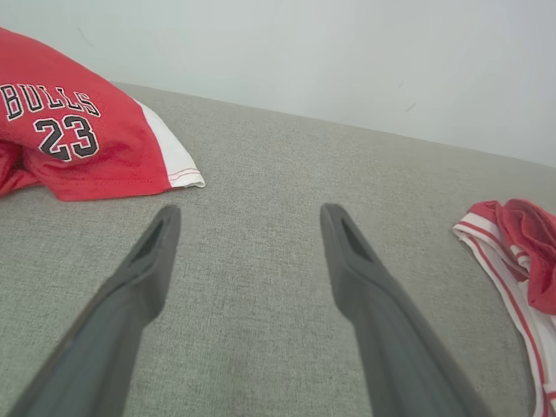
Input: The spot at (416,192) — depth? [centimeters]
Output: Roughly 34.0 centimeters
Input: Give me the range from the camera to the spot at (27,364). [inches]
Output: Roughly 6.2 inches
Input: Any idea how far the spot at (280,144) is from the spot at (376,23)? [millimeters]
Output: Roughly 343 millimeters
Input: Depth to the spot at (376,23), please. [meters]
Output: Roughly 0.568 meters
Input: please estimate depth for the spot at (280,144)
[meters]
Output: Roughly 0.367 meters
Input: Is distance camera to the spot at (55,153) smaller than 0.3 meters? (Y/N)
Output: Y
